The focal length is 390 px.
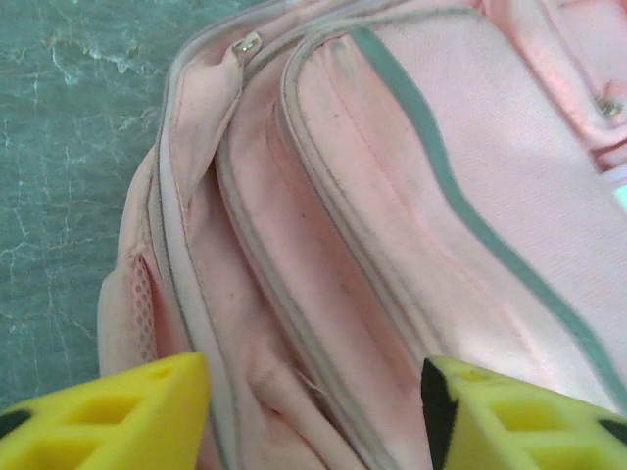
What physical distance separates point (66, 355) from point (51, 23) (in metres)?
0.16

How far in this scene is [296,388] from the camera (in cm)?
12.8

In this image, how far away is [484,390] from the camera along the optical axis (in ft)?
0.24

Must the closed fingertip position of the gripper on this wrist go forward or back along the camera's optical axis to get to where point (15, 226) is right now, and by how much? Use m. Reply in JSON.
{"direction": "forward", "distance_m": 0.069}

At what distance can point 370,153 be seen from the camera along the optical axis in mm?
139

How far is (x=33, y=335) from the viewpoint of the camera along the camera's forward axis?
0.16m

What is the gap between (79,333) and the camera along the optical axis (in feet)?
0.53

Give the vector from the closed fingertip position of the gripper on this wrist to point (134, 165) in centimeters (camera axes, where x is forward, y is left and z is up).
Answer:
(9.4, 8.6, 6.9)

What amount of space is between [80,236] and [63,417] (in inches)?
4.86

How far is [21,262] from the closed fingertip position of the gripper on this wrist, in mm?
141

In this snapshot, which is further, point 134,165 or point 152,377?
point 134,165

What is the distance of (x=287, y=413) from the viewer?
127 millimetres

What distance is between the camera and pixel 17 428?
6.5 cm

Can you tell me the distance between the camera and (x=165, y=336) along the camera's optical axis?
117 mm

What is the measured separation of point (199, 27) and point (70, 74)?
7.5 cm

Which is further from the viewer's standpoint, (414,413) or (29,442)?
(414,413)

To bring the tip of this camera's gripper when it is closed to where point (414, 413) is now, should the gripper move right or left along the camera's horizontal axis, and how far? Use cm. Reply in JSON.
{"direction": "right", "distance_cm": 3.4}

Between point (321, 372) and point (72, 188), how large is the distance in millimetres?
139

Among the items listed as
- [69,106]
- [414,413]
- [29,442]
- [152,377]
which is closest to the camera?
[29,442]

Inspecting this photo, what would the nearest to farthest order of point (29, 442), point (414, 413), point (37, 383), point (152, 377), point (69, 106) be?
1. point (29, 442)
2. point (152, 377)
3. point (414, 413)
4. point (37, 383)
5. point (69, 106)

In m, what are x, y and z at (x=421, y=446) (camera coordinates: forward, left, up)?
(0.124, -0.037, -0.069)

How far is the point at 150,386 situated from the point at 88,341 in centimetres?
10.6

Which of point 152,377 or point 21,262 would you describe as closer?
point 152,377

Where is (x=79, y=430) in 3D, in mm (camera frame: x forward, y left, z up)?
(63, 38, -32)

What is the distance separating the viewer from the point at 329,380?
125mm

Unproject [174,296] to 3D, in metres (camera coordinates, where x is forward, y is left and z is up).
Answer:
(0.115, 0.040, -0.018)

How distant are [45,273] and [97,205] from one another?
0.04m
